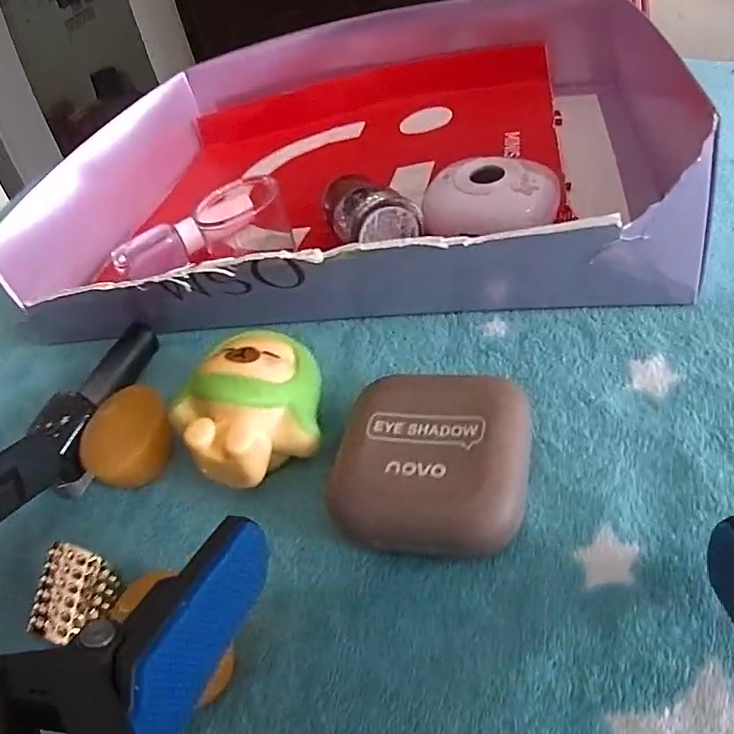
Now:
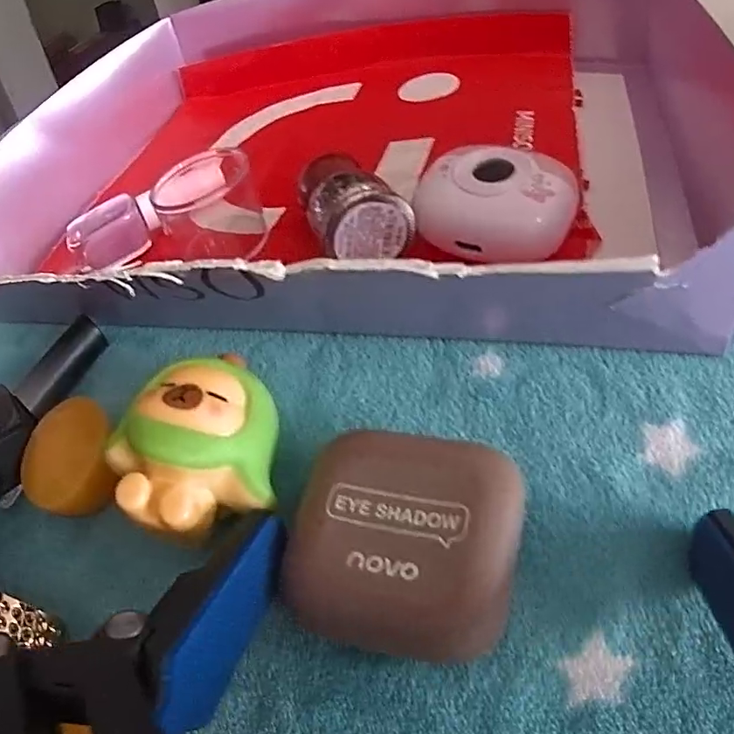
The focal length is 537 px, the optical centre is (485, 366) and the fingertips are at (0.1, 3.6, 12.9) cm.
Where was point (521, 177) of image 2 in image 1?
[510, 178]
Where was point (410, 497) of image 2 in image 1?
[435, 416]
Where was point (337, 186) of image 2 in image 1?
[357, 198]
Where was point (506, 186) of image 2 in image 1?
[498, 185]
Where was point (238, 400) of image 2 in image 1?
[289, 357]
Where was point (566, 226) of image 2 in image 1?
[551, 215]
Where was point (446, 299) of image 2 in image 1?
[455, 269]
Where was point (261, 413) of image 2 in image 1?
[308, 368]
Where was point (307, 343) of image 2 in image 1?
[340, 327]
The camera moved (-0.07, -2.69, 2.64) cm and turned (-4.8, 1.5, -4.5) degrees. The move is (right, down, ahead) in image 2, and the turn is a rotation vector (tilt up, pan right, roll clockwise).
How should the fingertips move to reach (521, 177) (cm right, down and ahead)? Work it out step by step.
In image 1: (510, 178)
Lens distortion: small
With the camera's turn undone = (510, 178) rotated by (4.8, -1.5, 4.5) degrees = (513, 128)
Parallax in y = 128 - 177 = -49 px
Pixels from centre = 128 - 366 = -238 px
Depth = (focal length · move down - pixels from centre · move ahead) / parallax = (537 · (-2.69) - (-238) · 2.64) / (-49) = (-1444.53 - (-628.32)) / (-49) = -816.21 / (-49) = 16.7 cm
Right of the camera ≈ 1.2 cm
Down from the camera ≈ -6.1 cm
From the fingertips = (right, down, depth) - fingertips = (1.2, -6.1, 16.7) - (0.1, 3.6, 12.9) = (1.1, -9.7, 3.8) cm
Between the fingers? no
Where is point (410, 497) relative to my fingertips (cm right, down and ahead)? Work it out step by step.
In image 1: (435, 416)
Lens distortion: small
With the camera's turn undone = (435, 416) rotated by (4.8, -1.5, 4.5) degrees = (419, 366)
Parallax in y = 366 - 497 = -131 px
Pixels from centre = 366 - 366 = 0 px
Depth = (focal length · move down - pixels from centre · move ahead) / parallax = (537 · (-2.69) - 0 · 2.64) / (-131) = (-1444.53 - 0) / (-131) = -1444.53 / (-131) = 11.0 cm
Right of the camera = (x - centre x) · depth / focal length = (410 - 485) · 11.0 / 537 = -1.5 cm
Down from the camera = (y - centre y) · depth / focal length = (497 - 366) · 11.0 / 537 = 2.7 cm
From the fingertips = (right, down, depth) - fingertips = (-1.5, 2.7, 11.0) - (0.1, 3.6, 12.9) = (-1.6, -0.9, -1.9) cm
Between the fingers? maybe
